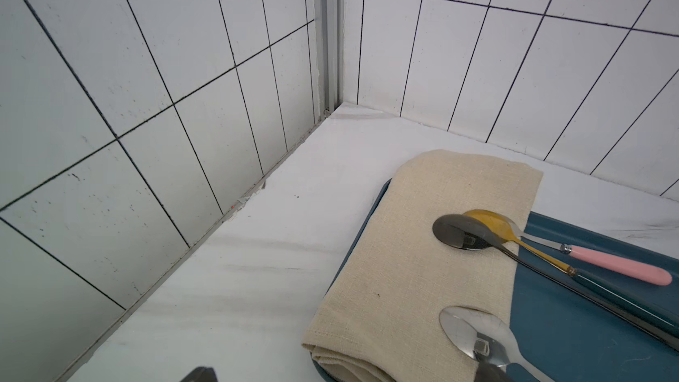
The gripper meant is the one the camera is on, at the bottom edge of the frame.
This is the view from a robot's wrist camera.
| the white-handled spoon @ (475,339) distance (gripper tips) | 154 millimeters |
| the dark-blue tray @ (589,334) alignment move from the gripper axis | Right 202 millimeters; down 87 millimeters |
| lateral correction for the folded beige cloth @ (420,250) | Right 79 millimeters |
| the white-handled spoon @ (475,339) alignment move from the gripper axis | Right 105 millimeters; down 78 millimeters |
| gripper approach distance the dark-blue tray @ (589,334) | 92 millimeters |
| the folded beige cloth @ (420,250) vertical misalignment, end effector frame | Down 50 millimeters |
